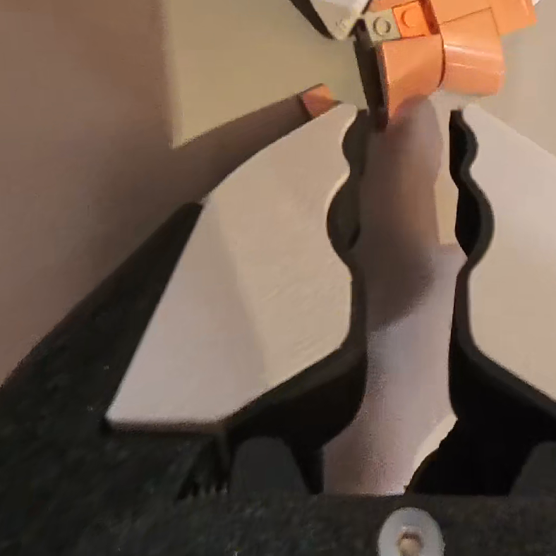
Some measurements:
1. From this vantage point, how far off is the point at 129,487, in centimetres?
6.8 cm
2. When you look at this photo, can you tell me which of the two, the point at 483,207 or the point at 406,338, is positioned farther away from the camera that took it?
the point at 406,338
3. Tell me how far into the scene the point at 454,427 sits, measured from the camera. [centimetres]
16.5 cm
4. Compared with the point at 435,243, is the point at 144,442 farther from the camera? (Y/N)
N
